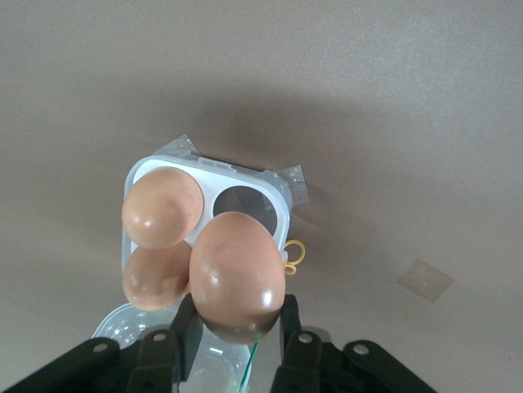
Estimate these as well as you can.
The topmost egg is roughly 5 cm across.
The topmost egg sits 17 cm from the camera.
